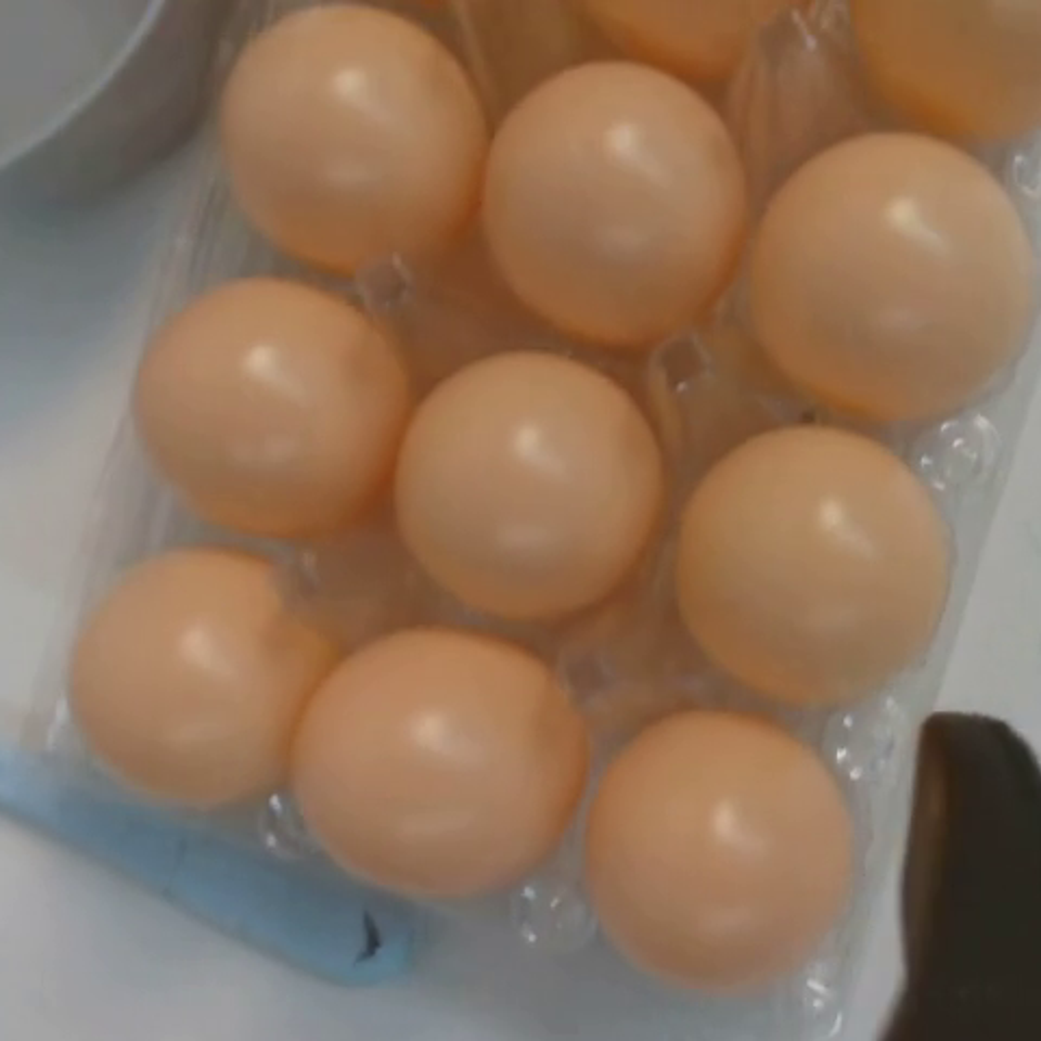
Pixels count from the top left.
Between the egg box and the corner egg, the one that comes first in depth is the corner egg.
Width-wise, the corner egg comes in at 0.042 m.
